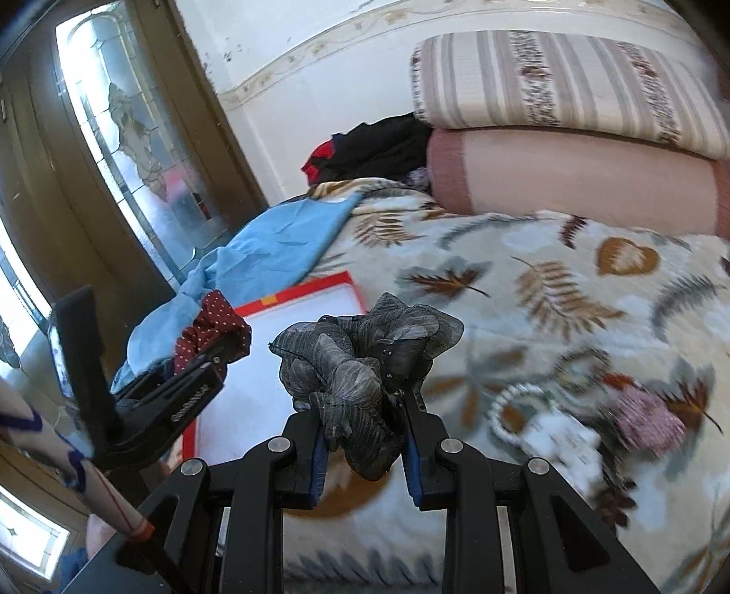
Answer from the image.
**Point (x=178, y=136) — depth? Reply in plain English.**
Point (x=178, y=136) is at a depth of 85.7 cm.

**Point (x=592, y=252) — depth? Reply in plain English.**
Point (x=592, y=252) is at a depth of 35.9 cm.

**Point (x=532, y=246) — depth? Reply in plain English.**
Point (x=532, y=246) is at a depth of 42.1 cm.

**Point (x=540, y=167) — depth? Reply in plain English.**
Point (x=540, y=167) is at a depth of 46.6 cm.

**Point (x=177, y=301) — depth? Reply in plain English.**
Point (x=177, y=301) is at a depth of 57.2 cm.

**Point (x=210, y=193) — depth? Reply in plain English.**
Point (x=210, y=193) is at a depth of 104.5 cm.

